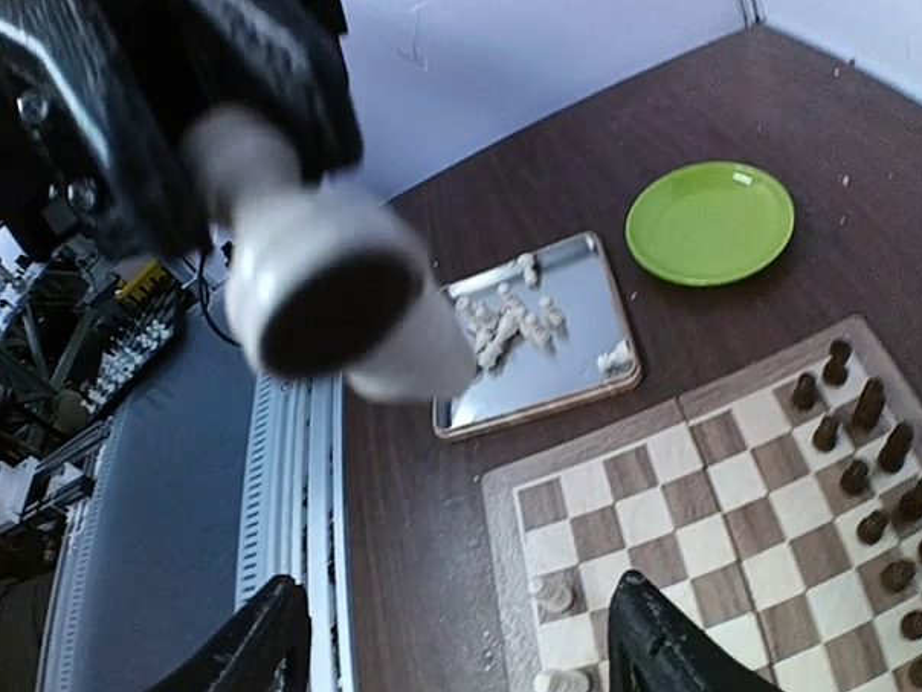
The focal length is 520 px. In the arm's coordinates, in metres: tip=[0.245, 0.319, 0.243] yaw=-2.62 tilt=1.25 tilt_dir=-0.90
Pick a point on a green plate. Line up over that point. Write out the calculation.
Green plate: pixel (712, 222)
Spot straight below the gripper: (628, 679)
Offset right in the picture ≈ 0.156 m
Offset up in the picture ≈ 0.324 m
Picture right, in the arm's axes = (cos(yaw), sin(yaw)) = (cos(-2.62), sin(-2.62)) = (-0.867, -0.498)
Picture up, in the arm's axes = (-sin(yaw), cos(yaw)) = (0.498, -0.867)
Move = offset right × picture right + offset up × picture up = 0.156 × (-0.867, -0.498) + 0.324 × (0.498, -0.867) = (0.026, -0.359) m
Target = tip + move = (0.245, 0.319) + (0.026, -0.359) = (0.271, -0.040) m
Length of the move = √(0.026² + (-0.359)²) = 0.360 m
Already lined up (within 0.02 m)? 0.360 ≥ 0.02, so no
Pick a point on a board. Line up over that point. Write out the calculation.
Board: pixel (709, 492)
Spot straight below the gripper: (628, 679)
Offset right in the picture ≈ 0.068 m
Offset up in the picture ≈ 0.092 m
Picture right, in the arm's axes = (cos(yaw), sin(yaw)) = (cos(-2.62), sin(-2.62)) = (-0.867, -0.498)
Picture up, in the arm's axes = (-sin(yaw), cos(yaw)) = (0.498, -0.867)
Move = offset right × picture right + offset up × picture up = 0.068 × (-0.867, -0.498) + 0.092 × (0.498, -0.867) = (-0.013, -0.114) m
Target = tip + move = (0.245, 0.319) + (-0.013, -0.114) = (0.232, 0.205) m
Length of the move = √((-0.013)² + (-0.114)²) = 0.115 m
Already lined up (within 0.02 m)? 0.115 ≥ 0.02, so no
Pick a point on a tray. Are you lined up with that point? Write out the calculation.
Tray: pixel (536, 382)
Spot straight below the gripper: (628, 679)
Offset right in the picture ≈ -0.030 m
Offset up in the picture ≈ 0.231 m
Picture right, in the arm's axes = (cos(yaw), sin(yaw)) = (cos(-2.62), sin(-2.62)) = (-0.867, -0.498)
Picture up, in the arm's axes = (-sin(yaw), cos(yaw)) = (0.498, -0.867)
Move = offset right × picture right + offset up × picture up = -0.030 × (-0.867, -0.498) + 0.231 × (0.498, -0.867) = (0.141, -0.185) m
Target = tip + move = (0.245, 0.319) + (0.141, -0.185) = (0.386, 0.134) m
Length of the move = √(0.141² + (-0.185)²) = 0.233 m
Lined up (within 0.02 m)? 0.233 ≥ 0.02, so no
